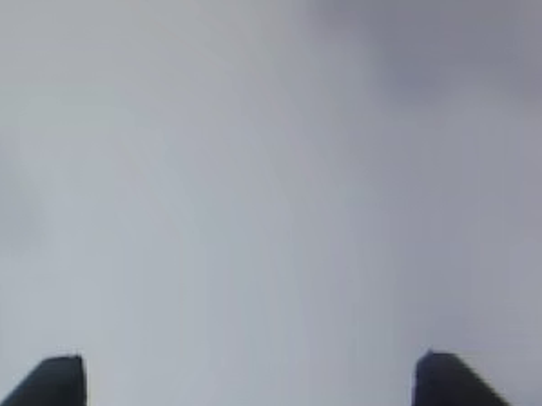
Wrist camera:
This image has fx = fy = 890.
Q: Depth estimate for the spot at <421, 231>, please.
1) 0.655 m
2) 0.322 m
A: 2) 0.322 m
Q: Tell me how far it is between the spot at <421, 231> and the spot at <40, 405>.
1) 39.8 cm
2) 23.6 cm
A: 2) 23.6 cm
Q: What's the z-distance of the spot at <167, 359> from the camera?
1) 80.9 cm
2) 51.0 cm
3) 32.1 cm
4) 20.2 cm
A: 3) 32.1 cm
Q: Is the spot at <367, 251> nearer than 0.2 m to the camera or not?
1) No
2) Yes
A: 1) No
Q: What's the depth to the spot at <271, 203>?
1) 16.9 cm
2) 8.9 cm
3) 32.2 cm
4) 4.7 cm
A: 3) 32.2 cm
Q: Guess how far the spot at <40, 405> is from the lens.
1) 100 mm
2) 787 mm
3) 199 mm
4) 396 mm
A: 1) 100 mm
